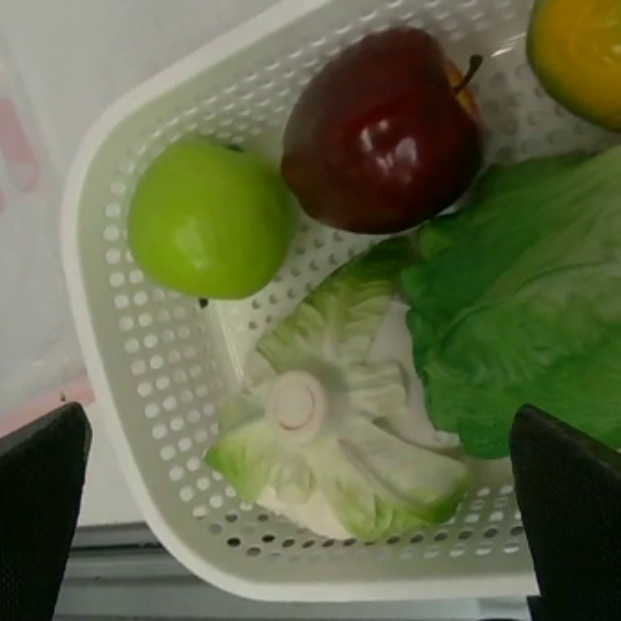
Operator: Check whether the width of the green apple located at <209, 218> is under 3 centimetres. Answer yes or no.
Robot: No
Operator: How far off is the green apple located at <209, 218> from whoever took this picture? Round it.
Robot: 32 centimetres
